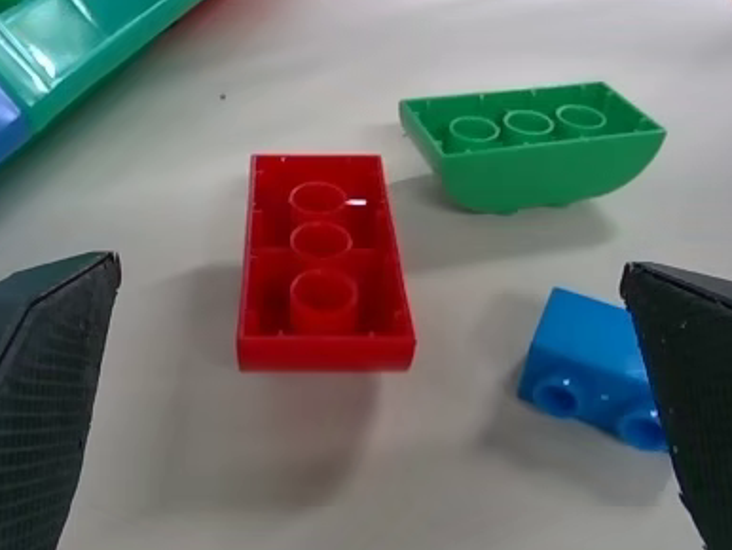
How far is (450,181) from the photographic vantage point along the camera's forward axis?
0.618 feet

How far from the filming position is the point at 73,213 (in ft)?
0.643

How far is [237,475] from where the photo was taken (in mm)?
136

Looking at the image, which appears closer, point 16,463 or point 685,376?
point 16,463

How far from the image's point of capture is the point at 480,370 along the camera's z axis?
160mm

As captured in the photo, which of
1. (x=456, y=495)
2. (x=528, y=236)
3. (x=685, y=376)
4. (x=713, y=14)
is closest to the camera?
(x=685, y=376)

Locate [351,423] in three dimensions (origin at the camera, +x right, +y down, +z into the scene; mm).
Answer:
(-3, 29, 147)

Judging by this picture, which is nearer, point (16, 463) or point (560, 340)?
point (16, 463)

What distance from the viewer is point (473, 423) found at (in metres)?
0.149

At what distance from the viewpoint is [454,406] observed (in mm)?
152

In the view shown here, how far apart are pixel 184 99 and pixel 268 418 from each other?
0.141m

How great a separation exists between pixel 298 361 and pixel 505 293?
6.4 cm

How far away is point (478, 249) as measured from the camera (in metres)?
0.192

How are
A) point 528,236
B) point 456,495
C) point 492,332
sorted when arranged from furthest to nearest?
point 528,236
point 492,332
point 456,495

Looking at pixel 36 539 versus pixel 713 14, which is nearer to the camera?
pixel 36 539

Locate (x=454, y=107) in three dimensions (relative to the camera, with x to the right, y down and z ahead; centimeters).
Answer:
(2.4, -4.7, 20.6)

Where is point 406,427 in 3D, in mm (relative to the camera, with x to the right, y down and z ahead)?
(8, 29, 147)

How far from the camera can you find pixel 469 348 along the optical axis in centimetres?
16.4

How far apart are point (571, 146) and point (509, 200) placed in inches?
0.81

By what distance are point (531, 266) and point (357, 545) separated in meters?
0.088

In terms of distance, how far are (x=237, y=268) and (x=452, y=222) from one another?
0.058m

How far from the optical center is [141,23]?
222mm
